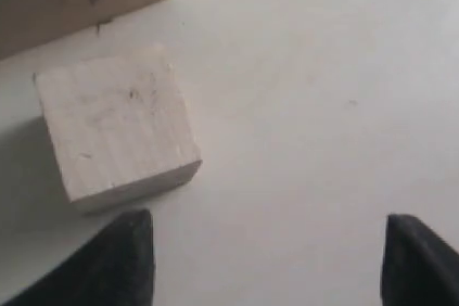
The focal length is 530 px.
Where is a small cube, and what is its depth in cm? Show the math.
Position in the image: (115, 111)
Endpoints: (54, 146), (186, 107)
Apparent size = sqrt((186 - 54)^2 + (146 - 107)^2) = 138 px
Physical size: about 3.8 cm
Distance from the camera = focal length * physical size / apparent size = 530 * 3.8 / 138 = 14.6 cm
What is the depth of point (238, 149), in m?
0.201
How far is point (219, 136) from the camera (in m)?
0.201
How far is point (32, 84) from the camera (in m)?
0.191
